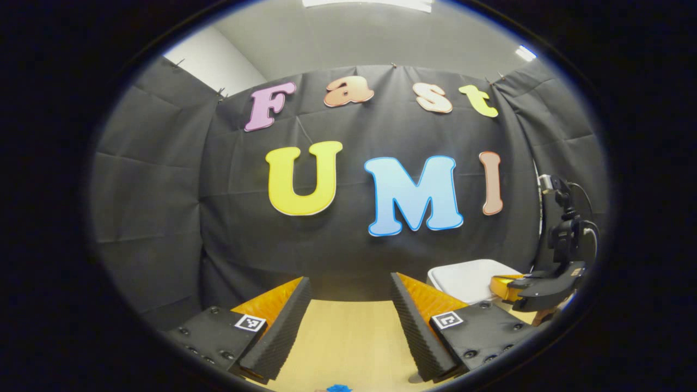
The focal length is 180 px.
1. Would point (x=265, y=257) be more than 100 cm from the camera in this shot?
Nope.
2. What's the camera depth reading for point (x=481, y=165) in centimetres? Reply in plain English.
About 62.3 cm.
